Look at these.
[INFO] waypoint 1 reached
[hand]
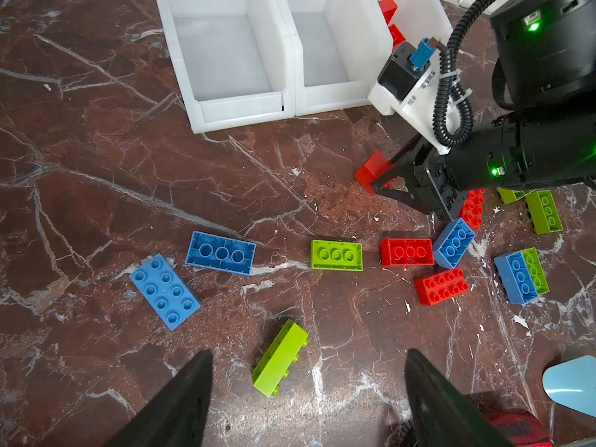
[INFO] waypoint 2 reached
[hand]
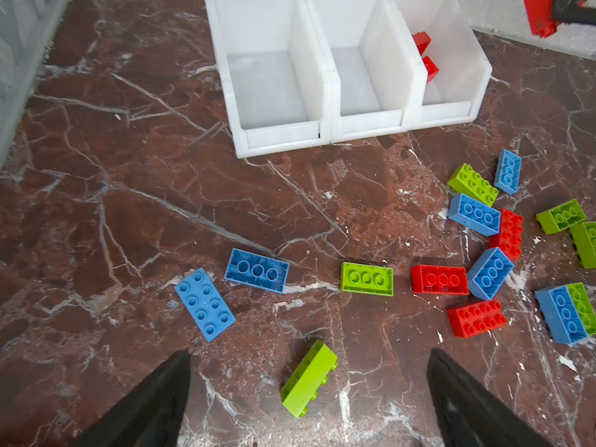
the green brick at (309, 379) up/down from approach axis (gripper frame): Down: 15.1 centimetres.
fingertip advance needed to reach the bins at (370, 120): 28.9 centimetres.
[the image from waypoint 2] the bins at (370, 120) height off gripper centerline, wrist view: Up: 5.2 centimetres.
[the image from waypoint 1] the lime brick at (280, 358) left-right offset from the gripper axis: Left: 2.5 centimetres.
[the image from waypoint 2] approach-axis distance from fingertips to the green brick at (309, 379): 9.4 centimetres.
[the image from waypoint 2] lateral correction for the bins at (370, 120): Right.
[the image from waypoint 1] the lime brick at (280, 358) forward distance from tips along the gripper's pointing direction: 10.2 centimetres.
